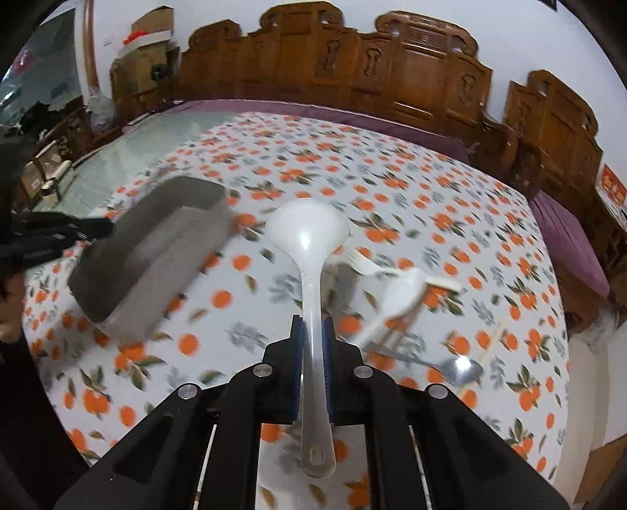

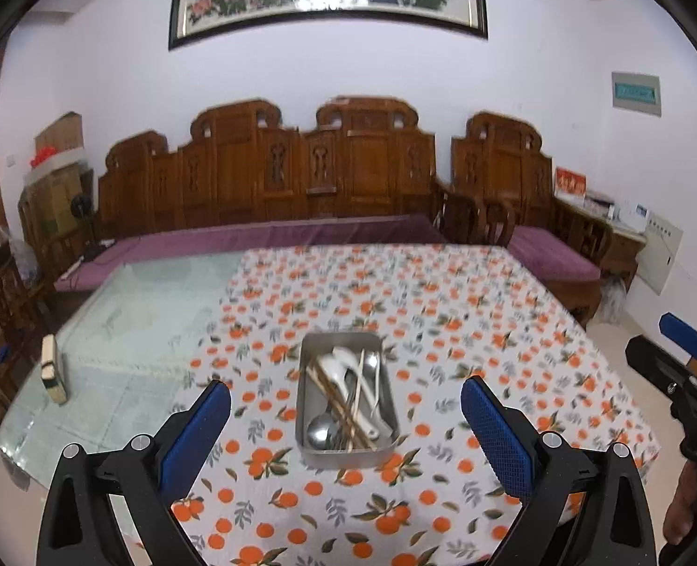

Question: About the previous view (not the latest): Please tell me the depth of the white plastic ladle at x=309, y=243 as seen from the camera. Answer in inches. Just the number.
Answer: 6.0

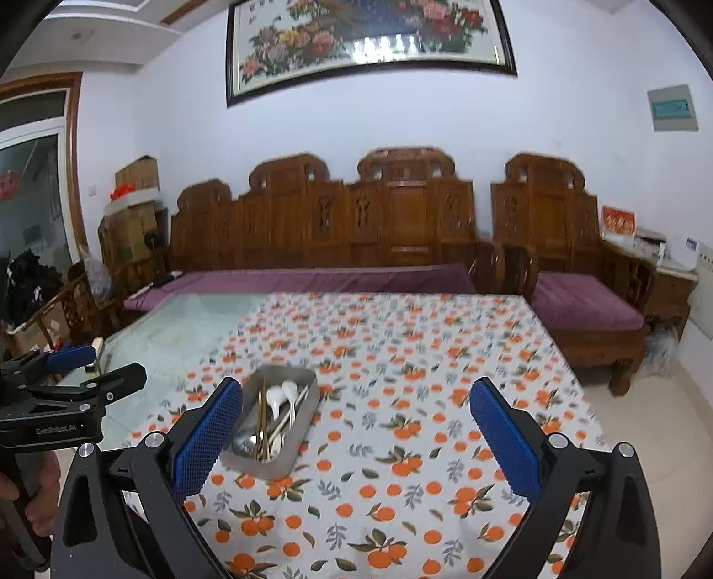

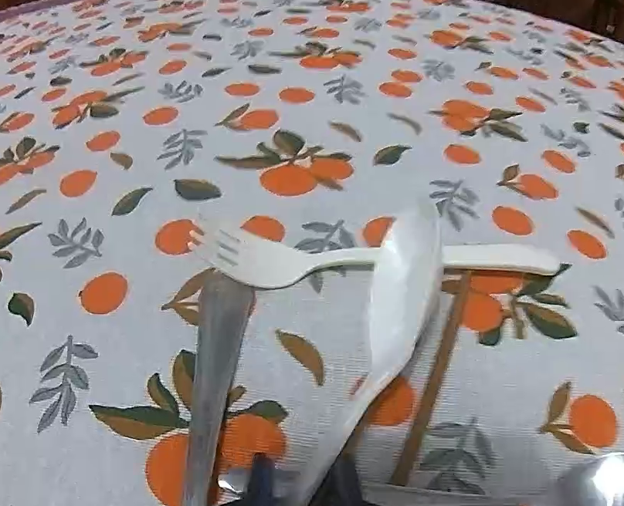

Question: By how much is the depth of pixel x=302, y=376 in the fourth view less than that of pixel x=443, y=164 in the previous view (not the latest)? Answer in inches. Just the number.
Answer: 46.6

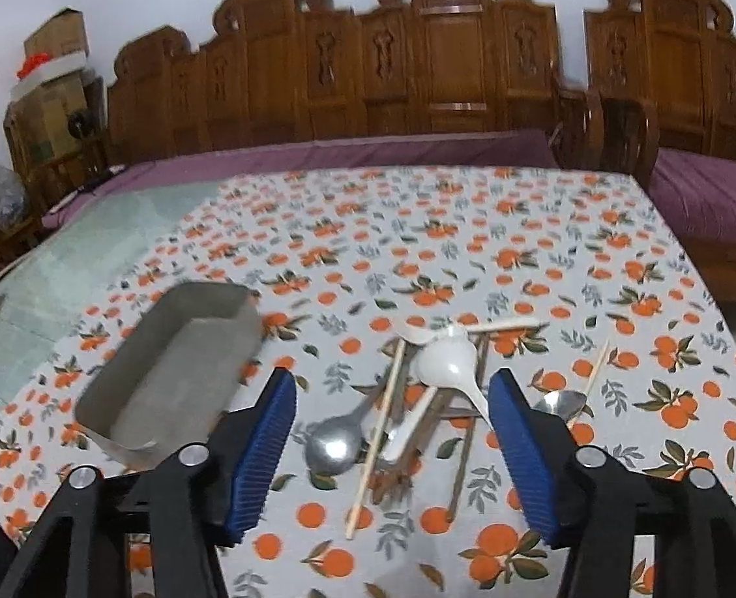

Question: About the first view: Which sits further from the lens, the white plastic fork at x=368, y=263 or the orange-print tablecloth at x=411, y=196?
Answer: orange-print tablecloth

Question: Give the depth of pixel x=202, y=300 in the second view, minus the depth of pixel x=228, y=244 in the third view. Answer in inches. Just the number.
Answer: -42.9

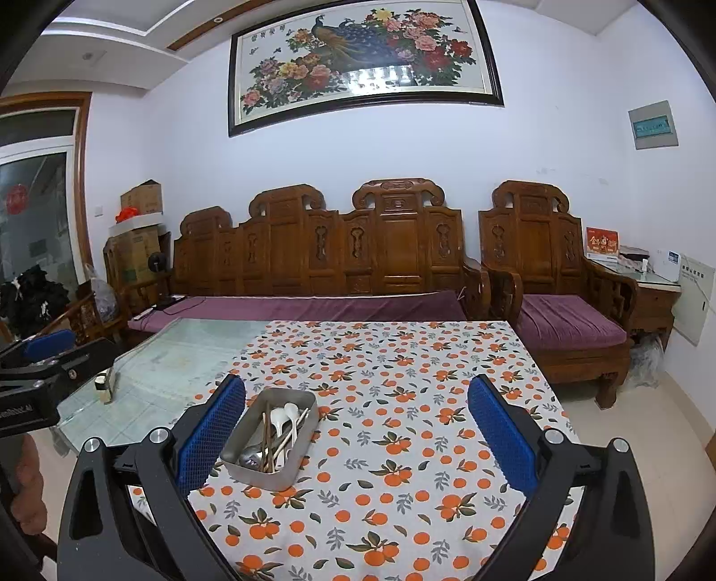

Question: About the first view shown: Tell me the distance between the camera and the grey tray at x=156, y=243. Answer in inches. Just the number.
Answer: 10.5

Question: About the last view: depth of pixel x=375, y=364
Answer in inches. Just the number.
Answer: 27.0

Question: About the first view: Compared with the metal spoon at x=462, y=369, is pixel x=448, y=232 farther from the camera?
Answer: Yes.

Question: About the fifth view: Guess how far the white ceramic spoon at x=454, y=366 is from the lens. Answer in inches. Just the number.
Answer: 12.8

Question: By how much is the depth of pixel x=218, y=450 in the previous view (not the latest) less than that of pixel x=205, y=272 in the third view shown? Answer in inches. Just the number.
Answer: 65.8

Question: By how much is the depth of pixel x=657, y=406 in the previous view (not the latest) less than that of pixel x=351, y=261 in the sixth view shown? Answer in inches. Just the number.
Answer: 51.0

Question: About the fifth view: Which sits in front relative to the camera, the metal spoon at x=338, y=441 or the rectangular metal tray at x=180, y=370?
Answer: metal spoon

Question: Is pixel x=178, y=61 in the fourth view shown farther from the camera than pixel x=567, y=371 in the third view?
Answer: No.

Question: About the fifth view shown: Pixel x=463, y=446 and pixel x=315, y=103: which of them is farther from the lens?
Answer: pixel x=315, y=103

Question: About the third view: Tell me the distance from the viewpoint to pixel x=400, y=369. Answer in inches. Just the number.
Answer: 21.2

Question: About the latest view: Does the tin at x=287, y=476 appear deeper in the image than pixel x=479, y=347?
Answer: No.

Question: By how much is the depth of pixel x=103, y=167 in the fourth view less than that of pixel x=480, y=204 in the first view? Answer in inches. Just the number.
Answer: 5.1

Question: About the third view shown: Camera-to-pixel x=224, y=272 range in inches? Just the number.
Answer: 67.3

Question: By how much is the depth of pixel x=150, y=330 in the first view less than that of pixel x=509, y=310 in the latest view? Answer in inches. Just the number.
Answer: 29.4

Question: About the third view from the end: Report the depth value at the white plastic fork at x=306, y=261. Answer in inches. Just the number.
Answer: 7.3

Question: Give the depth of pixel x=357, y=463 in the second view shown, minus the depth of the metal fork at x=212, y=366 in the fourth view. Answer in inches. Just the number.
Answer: 5.4

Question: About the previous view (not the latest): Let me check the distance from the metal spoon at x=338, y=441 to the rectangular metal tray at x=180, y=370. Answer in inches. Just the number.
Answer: 7.7

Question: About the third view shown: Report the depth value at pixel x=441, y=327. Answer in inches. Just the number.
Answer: 26.6

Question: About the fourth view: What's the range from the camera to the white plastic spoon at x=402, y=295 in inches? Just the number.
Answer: 6.6

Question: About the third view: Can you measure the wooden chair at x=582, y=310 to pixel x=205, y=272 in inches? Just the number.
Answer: 83.9

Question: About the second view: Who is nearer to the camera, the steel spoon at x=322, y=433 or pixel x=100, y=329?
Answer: steel spoon at x=322, y=433

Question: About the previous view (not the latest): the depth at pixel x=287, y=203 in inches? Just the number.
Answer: 27.0

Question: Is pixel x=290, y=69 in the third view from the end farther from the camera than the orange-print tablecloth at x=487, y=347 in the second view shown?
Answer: No.

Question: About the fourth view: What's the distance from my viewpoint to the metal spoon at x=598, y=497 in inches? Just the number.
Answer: 4.6

